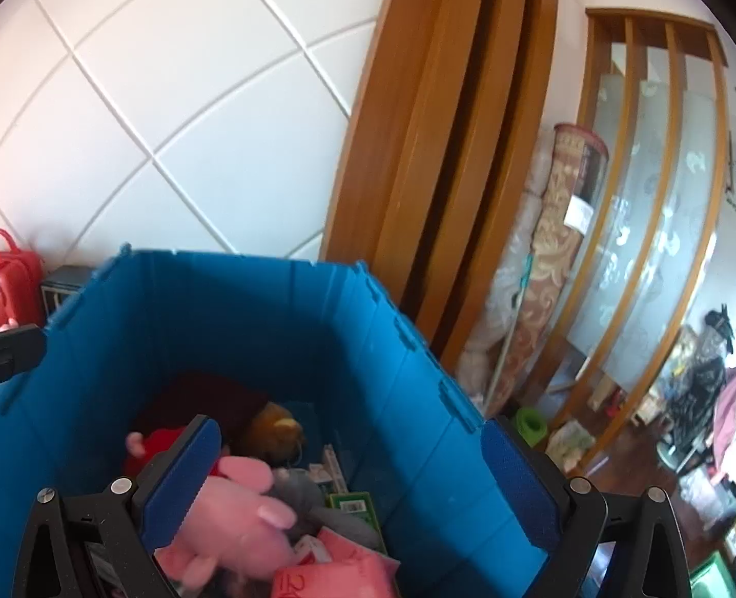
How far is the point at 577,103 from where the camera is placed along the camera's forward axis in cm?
87.2

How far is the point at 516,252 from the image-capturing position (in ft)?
2.819

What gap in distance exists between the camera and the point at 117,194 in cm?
52.8

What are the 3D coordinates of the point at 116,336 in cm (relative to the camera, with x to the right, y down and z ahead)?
(-33.1, 4.2, 31.9)

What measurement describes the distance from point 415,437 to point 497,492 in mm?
116

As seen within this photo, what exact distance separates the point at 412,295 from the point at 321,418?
40.9 centimetres

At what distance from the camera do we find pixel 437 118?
0.592 meters

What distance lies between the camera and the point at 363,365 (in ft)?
1.404

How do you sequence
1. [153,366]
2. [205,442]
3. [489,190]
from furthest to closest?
[489,190]
[153,366]
[205,442]

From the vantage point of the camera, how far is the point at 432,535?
0.746ft

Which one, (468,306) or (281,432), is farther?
(468,306)

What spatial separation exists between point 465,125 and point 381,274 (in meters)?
0.419

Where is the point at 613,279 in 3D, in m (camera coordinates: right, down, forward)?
(0.894, -0.093, 0.898)

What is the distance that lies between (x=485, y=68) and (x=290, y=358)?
78.7 cm

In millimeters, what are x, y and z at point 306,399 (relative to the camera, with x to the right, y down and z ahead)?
(-121, 198, 593)

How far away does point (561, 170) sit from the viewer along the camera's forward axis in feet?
2.566

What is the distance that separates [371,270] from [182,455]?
0.688m

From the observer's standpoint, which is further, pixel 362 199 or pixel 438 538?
pixel 362 199

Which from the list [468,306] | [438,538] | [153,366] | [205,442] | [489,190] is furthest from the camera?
[468,306]

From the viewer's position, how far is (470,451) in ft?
0.727

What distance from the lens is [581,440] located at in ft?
3.093

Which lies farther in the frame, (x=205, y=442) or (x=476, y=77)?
(x=476, y=77)

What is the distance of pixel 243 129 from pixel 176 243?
0.305 meters
